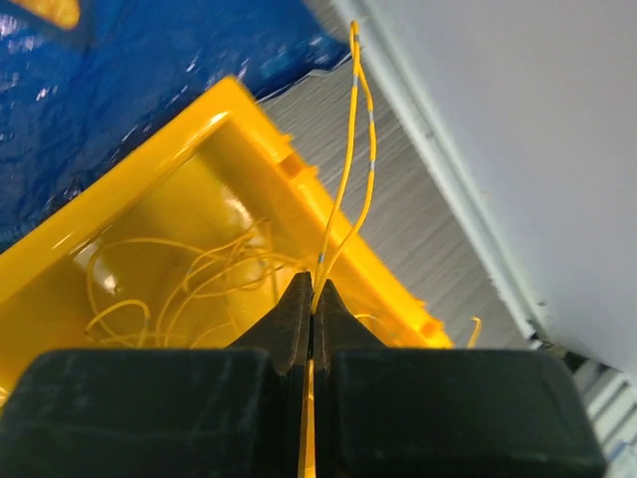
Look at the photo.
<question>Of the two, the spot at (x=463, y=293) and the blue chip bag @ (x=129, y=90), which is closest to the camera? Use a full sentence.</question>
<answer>Of the two, the spot at (x=463, y=293) and the blue chip bag @ (x=129, y=90), the one nearest the camera is the blue chip bag @ (x=129, y=90).</answer>
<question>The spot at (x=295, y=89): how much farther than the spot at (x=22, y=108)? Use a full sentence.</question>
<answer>Along the optical axis, the spot at (x=295, y=89) is offset behind the spot at (x=22, y=108) by 5.6 centimeters.</answer>
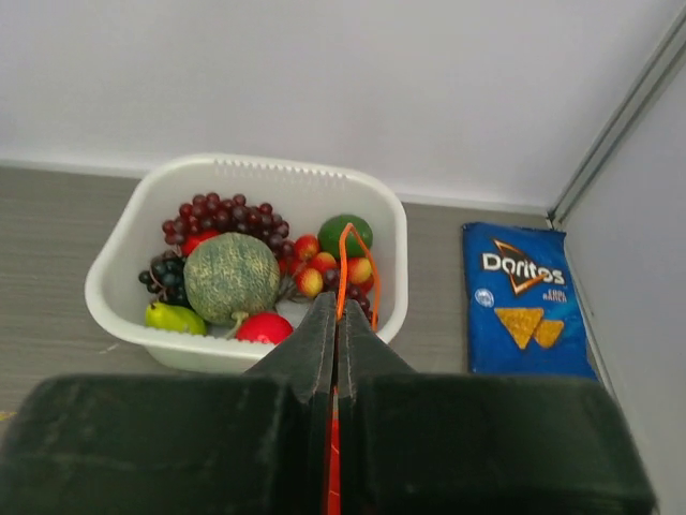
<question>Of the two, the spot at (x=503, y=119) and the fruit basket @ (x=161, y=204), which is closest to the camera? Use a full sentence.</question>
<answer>Of the two, the spot at (x=503, y=119) and the fruit basket @ (x=161, y=204), the one nearest the camera is the fruit basket @ (x=161, y=204).</answer>
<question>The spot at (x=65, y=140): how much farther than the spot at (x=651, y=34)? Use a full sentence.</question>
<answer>Along the optical axis, the spot at (x=65, y=140) is offset behind the spot at (x=651, y=34) by 16.3 centimeters.</answer>
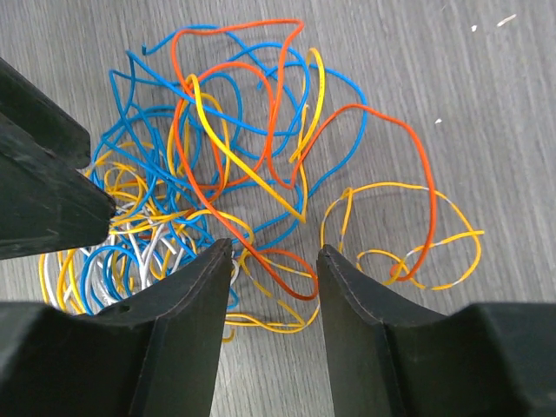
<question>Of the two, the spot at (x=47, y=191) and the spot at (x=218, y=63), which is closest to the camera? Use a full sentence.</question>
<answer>Of the two, the spot at (x=47, y=191) and the spot at (x=218, y=63), the one nearest the camera is the spot at (x=47, y=191).</answer>
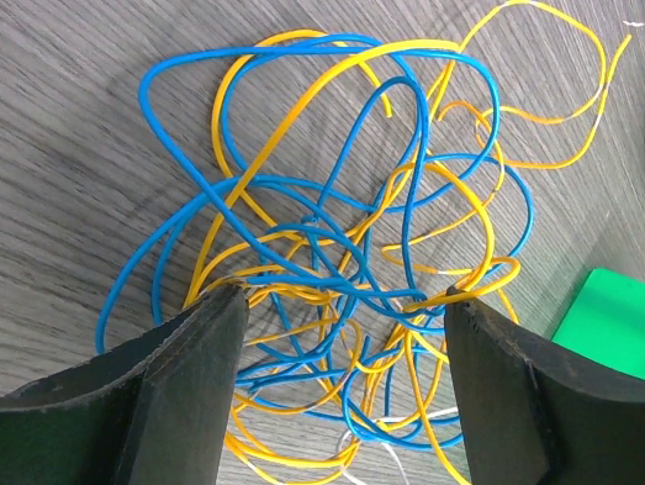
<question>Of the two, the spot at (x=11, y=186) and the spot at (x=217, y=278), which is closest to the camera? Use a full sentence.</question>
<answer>Of the two, the spot at (x=11, y=186) and the spot at (x=217, y=278), the one nearest the camera is the spot at (x=11, y=186).</answer>
